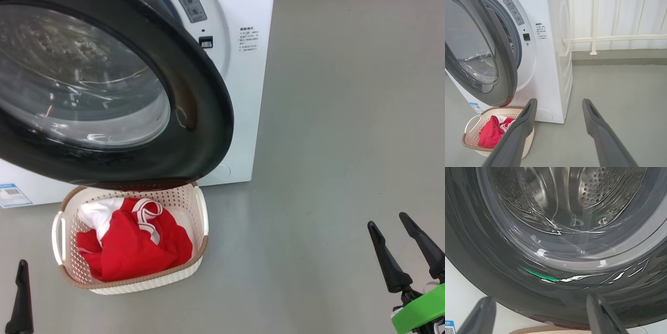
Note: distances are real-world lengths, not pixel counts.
- the spot at pixel (507, 319) to the spot at pixel (569, 260) dist: 19.3 cm
- the spot at pixel (482, 226) depth estimate: 36.5 cm
- depth to the spot at pixel (597, 207): 40.1 cm
- depth reading for the spot at pixel (507, 319): 48.7 cm
- depth reading for the spot at pixel (593, 192): 38.9 cm
- the spot at pixel (626, 206) observed depth: 39.8 cm
